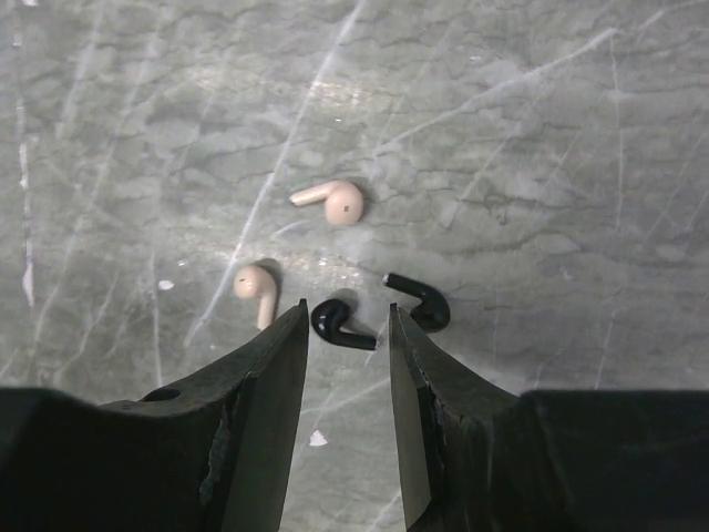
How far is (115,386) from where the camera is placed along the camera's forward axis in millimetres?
237

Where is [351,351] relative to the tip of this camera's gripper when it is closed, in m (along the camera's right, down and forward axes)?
(0.000, 0.022, 0.049)

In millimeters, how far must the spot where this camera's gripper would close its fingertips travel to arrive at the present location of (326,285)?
47

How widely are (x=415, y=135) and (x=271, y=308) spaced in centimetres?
9.9

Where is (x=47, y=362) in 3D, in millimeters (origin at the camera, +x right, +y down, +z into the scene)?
(-180, 57, 245)

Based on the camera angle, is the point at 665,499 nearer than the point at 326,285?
Yes

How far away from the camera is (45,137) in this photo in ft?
0.695

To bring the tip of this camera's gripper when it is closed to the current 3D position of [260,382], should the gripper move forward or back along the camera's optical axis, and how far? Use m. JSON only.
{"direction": "back", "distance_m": 0.063}

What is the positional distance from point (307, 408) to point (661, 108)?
19.0cm

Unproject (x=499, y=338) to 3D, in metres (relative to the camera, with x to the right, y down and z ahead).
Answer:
(0.057, 0.031, 0.181)

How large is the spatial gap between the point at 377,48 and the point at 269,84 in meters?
0.047

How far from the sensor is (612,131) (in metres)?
0.154

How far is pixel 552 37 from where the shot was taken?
15.2cm

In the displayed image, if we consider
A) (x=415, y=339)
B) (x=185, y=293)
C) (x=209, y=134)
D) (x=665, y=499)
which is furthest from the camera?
(x=185, y=293)

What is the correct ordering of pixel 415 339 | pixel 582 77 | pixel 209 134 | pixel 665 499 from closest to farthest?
1. pixel 665 499
2. pixel 415 339
3. pixel 582 77
4. pixel 209 134

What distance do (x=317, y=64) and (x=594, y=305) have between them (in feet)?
0.475

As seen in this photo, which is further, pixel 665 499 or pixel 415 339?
pixel 415 339

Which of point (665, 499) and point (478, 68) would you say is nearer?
point (665, 499)

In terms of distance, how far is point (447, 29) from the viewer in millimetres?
160

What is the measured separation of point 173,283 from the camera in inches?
8.37

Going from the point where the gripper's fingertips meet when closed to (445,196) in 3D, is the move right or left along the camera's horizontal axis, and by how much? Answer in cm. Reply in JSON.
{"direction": "right", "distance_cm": 3.8}

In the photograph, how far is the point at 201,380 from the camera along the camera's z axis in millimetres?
84

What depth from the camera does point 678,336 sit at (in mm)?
164

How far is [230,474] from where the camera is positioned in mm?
68

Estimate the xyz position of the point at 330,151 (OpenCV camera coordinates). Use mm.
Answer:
(-13, -46, 180)

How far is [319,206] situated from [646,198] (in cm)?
12.5

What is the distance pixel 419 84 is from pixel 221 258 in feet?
0.381
